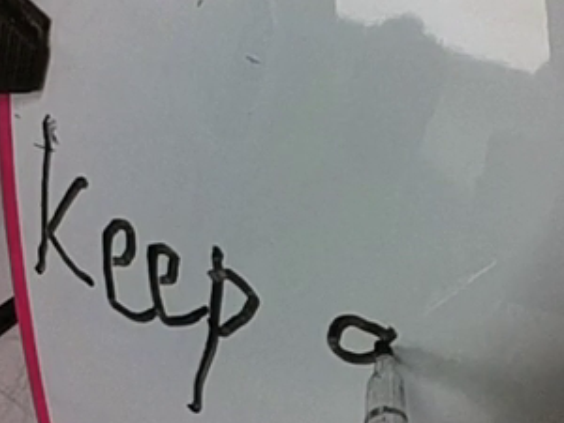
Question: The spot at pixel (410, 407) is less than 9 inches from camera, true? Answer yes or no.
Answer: Yes.

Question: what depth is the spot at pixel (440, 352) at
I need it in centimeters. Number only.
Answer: 13.7

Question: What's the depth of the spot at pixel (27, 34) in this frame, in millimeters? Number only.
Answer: 157

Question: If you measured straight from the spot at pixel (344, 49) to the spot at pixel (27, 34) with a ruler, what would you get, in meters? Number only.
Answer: 0.087

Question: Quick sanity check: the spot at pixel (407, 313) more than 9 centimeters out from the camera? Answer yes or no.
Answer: Yes.

